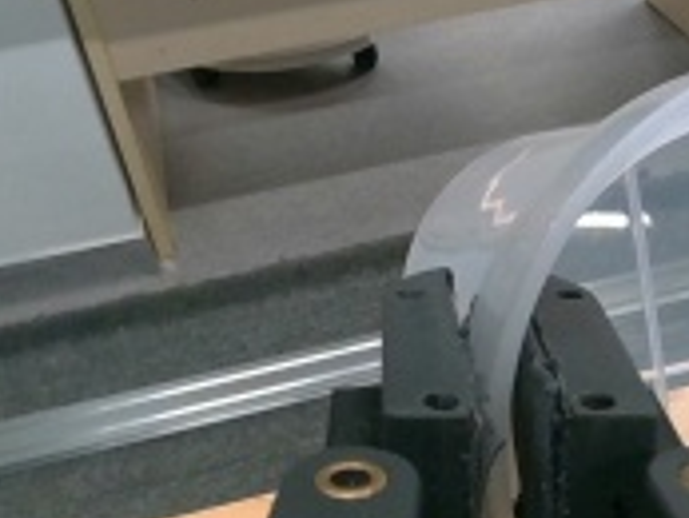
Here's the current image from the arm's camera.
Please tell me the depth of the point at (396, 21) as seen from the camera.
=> 1.29 m
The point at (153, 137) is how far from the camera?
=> 1.57 m
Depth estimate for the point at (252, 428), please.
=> 1.17 m
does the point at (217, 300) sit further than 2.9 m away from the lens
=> No
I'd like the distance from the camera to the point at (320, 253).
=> 1.43 m
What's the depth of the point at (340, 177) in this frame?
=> 1.58 m
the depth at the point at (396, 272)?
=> 1.37 m
